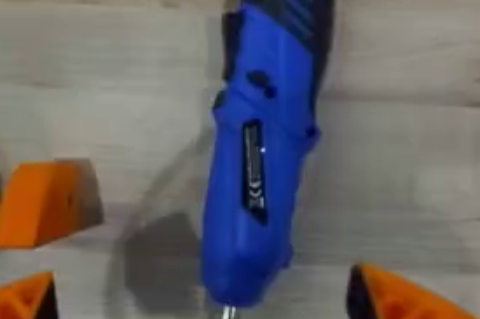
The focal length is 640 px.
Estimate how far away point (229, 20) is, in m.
0.327
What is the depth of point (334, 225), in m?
0.360
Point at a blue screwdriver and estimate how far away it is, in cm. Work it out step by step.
Location: (278, 28)
Endpoints: (215, 141), (309, 151)
Size in pixels = √((309 - 215)² + (151 - 141)²) = 95 px
Physical size ≈ 4.8 cm
Depth = focal length × physical size / size in pixels = 640 × 4.8 / 95 = 32.3 cm
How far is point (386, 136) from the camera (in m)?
0.352
